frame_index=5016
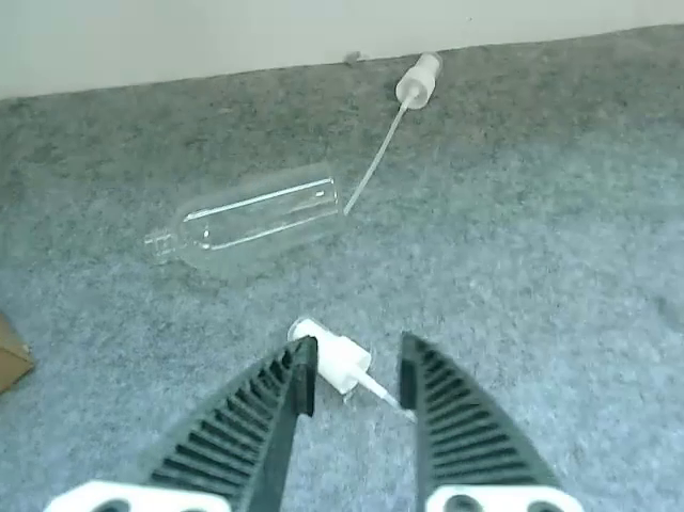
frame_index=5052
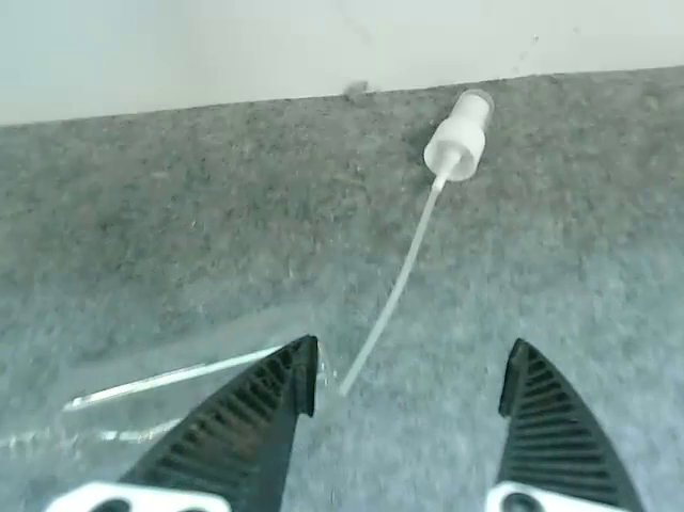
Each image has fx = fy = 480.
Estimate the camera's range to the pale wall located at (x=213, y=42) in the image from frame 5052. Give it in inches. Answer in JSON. {"estimate_in": 8.8}
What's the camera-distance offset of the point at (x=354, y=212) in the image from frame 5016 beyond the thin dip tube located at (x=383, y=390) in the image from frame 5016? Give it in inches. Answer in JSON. {"estimate_in": 2.4}
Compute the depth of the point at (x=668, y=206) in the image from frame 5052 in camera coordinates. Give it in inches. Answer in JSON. {"estimate_in": 8.0}
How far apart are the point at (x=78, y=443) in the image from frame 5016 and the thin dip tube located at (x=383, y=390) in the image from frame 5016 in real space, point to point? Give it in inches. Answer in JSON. {"estimate_in": 6.2}
